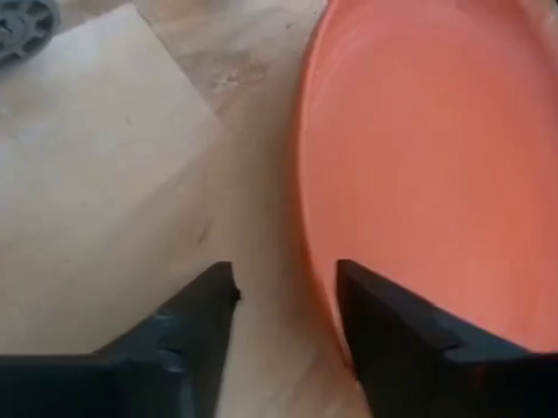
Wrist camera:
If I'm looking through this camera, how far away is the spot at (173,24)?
Around 0.102 metres

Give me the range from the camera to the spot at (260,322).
Around 0.101 metres

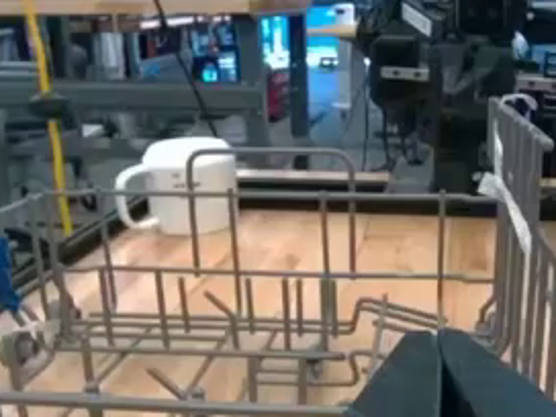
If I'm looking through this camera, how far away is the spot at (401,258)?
Around 0.642 metres

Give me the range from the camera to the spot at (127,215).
Around 0.732 metres

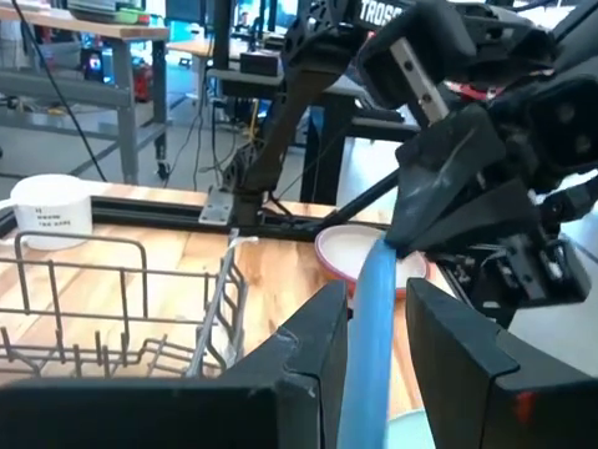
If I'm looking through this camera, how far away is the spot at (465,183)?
Around 0.191 metres

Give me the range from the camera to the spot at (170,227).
Around 0.749 metres

